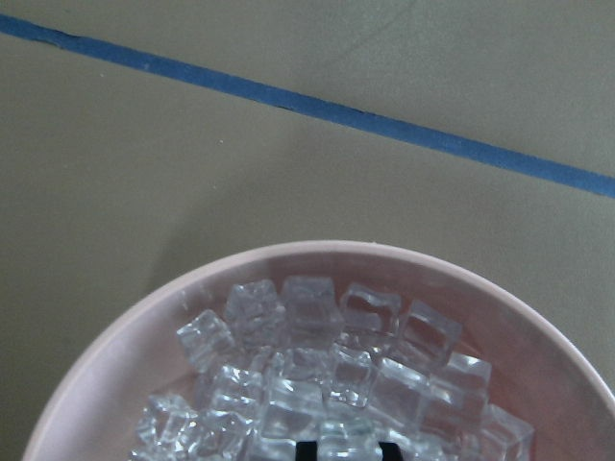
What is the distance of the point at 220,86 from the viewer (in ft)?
0.79

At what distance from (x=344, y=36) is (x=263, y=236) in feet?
0.38

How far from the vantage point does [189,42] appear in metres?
0.24

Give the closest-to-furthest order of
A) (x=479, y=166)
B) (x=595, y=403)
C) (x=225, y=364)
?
(x=595, y=403), (x=225, y=364), (x=479, y=166)

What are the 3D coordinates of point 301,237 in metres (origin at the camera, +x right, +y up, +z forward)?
(-0.004, -0.005, 0.235)

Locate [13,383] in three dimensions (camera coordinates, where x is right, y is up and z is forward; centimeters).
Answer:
(-15.8, -8.3, 23.7)

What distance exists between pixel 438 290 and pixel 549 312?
10.8 cm

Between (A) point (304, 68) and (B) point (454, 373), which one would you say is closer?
(B) point (454, 373)

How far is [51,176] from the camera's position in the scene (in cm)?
24.1

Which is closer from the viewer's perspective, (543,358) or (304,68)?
(543,358)

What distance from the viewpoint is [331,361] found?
0.18 meters

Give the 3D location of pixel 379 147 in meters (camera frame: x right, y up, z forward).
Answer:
(0.037, 0.043, 0.236)

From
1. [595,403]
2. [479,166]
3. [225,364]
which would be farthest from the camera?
[479,166]

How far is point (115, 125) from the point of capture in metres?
0.24

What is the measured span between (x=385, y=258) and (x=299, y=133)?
0.388 ft

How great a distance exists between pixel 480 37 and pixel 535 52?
3.0 centimetres

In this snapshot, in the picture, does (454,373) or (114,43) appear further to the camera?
(114,43)

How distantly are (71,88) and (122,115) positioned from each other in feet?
0.11

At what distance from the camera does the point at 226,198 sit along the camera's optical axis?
0.24m

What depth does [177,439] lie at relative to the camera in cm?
18.9

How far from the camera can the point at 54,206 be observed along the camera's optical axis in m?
0.24

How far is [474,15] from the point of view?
0.24m

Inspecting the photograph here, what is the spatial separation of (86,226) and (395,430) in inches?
7.28
